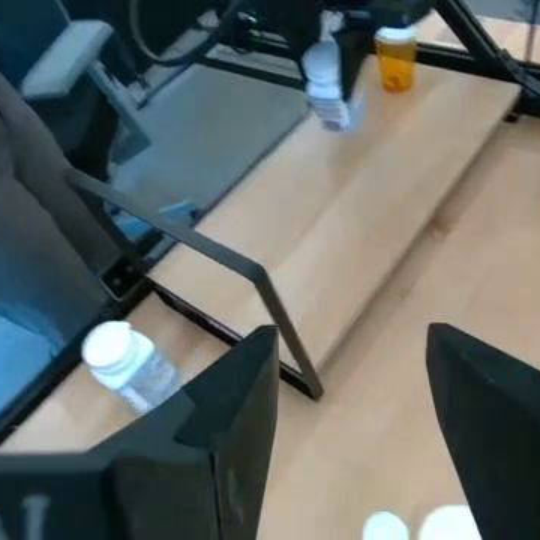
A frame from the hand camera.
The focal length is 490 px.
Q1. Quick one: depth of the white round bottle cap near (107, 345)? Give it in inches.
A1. 14.9 in

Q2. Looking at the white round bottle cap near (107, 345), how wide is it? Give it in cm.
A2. 4.2 cm

